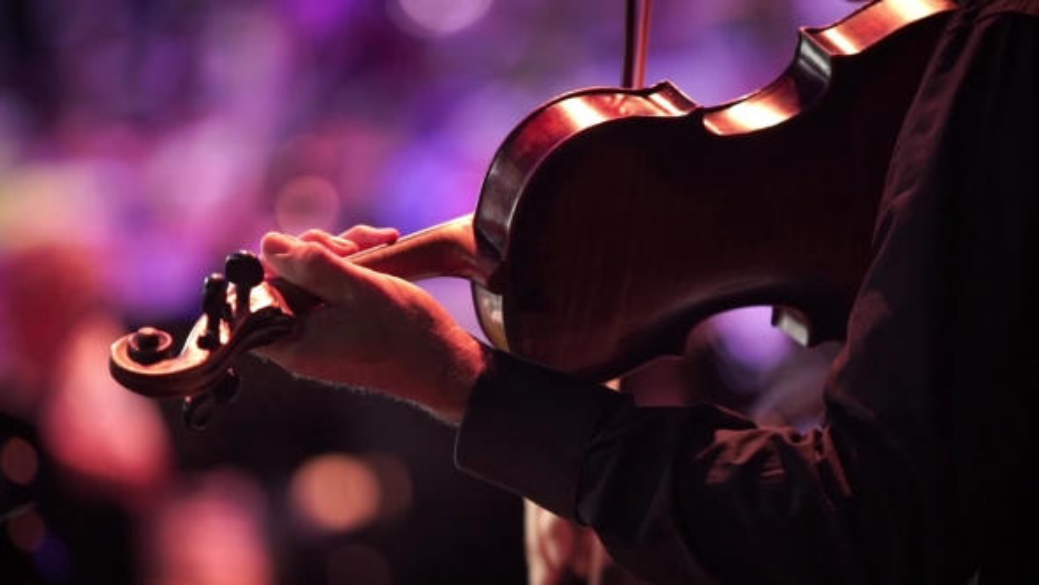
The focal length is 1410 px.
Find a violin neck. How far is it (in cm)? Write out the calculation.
Location: (430, 254)
Edge pixels: (351, 259), (476, 251)
Size in the image = √((476 - 351)² + (259 - 251)²) = 125 px
True size ≈ 8.2 cm
Distance from the camera = focal length · true size / size in the image = 1410 · 8.2 / 125 = 92.5 cm
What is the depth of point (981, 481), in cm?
76.2
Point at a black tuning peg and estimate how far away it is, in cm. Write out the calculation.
Location: (213, 309)
Edge pixels: (210, 348), (217, 273)
Size in the image = √((217 - 210)² + (348 - 273)²) = 75 px
True size ≈ 3.9 cm
Distance from the camera = focal length · true size / size in the image = 1410 · 3.9 / 75 = 73.3 cm
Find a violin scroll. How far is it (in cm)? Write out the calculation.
Location: (212, 339)
Edge pixels: (134, 392), (291, 284)
Size in the image = √((291 - 134)² + (392 - 284)²) = 191 px
True size ≈ 10.1 cm
Distance from the camera = focal length · true size / size in the image = 1410 · 10.1 / 191 = 74.6 cm
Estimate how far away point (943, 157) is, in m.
0.761
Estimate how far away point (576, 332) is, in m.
0.915
